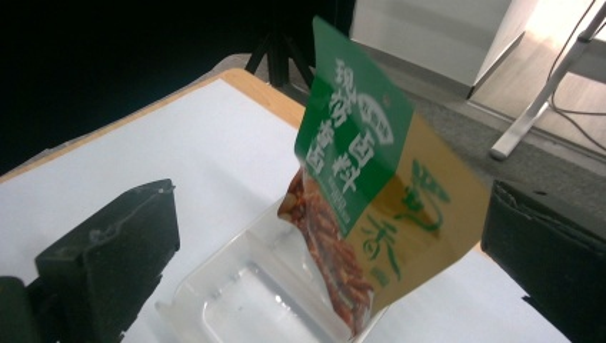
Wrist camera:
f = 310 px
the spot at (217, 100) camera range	525 millimetres
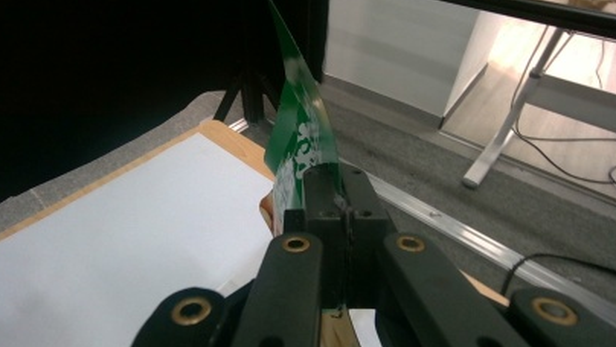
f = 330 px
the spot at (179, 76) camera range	1346 millimetres
